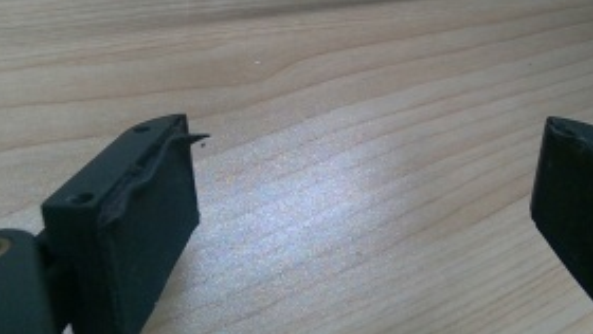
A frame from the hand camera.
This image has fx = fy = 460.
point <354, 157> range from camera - 14.7 centimetres
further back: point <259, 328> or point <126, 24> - Point <126, 24>
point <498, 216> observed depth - 14.9 centimetres
